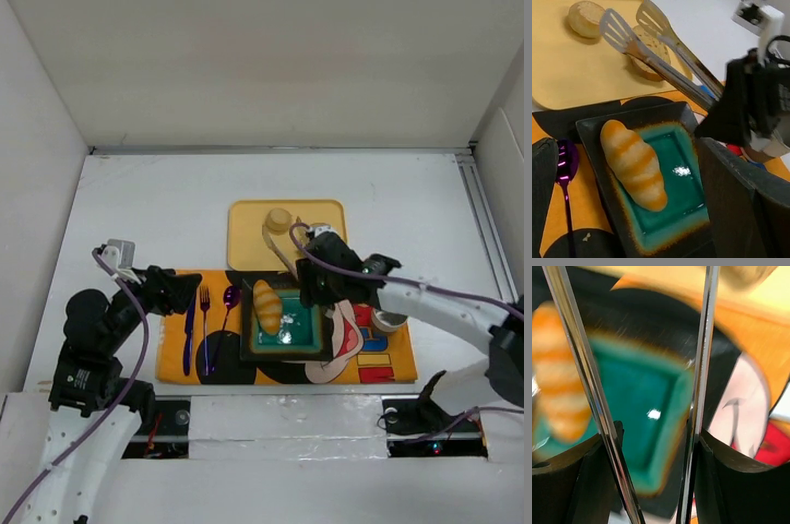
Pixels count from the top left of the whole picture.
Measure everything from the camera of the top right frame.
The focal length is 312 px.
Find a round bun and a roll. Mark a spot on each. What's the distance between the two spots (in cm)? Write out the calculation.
Round bun: at (586, 18), depth ≈ 48.0 cm
Roll: at (634, 162), depth ≈ 38.6 cm
Difference in the image plane ≈ 21.9 cm
Depth difference = 48.0 − 38.6 = 9.4 cm
Total distance = √(difference in the image plane² + depth difference²) = √(21.9² + 9.4²) = 23.8 cm
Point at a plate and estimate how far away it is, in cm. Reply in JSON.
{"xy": [689, 192], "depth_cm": 45.0}
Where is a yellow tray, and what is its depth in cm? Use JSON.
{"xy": [542, 57], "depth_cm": 44.9}
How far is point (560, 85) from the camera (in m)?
0.44
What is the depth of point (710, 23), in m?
0.72
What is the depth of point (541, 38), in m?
0.46
